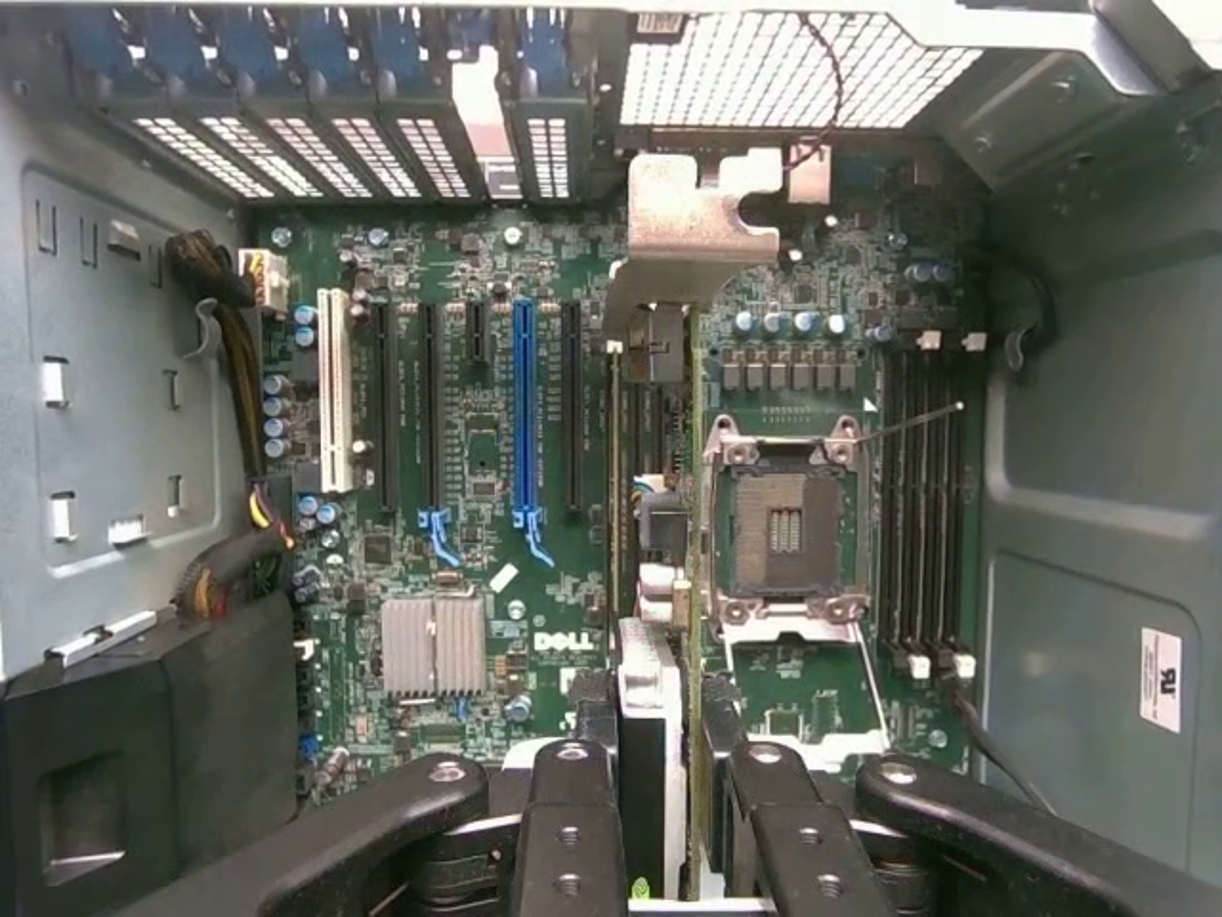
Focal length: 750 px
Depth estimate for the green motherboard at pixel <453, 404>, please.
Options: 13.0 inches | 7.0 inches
13.0 inches
